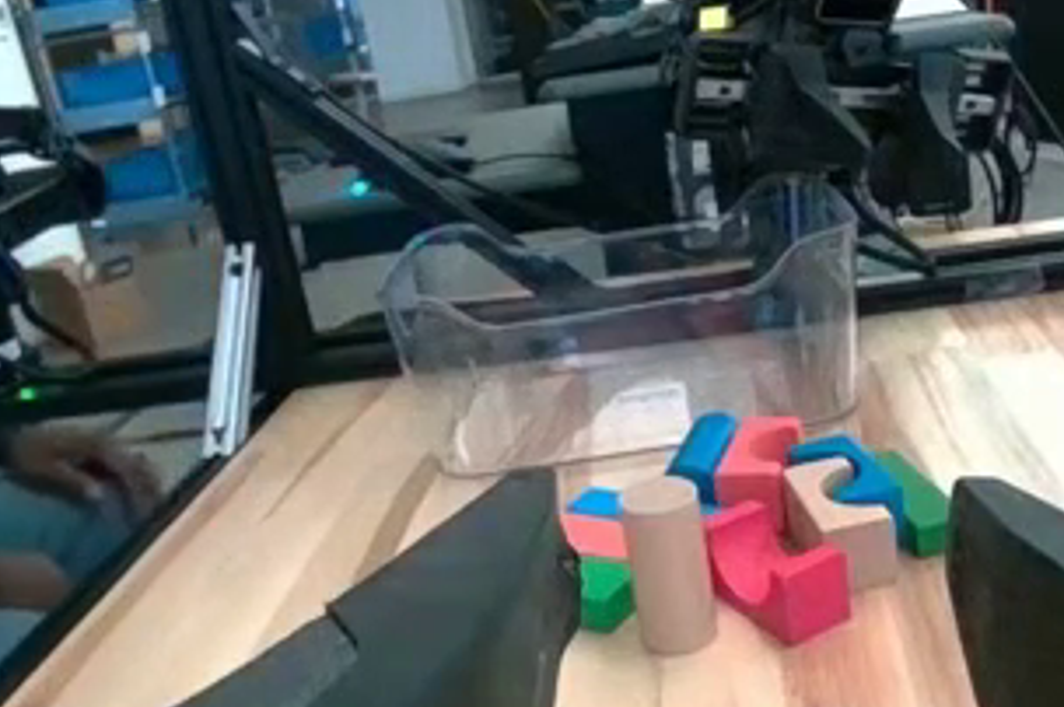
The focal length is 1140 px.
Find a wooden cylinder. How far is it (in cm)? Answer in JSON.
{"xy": [663, 526], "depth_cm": 40.9}
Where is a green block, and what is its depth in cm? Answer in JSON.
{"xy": [922, 526], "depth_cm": 45.3}
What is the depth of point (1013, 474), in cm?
50.4
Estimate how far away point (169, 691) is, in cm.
42.5
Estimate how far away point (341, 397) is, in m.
0.709
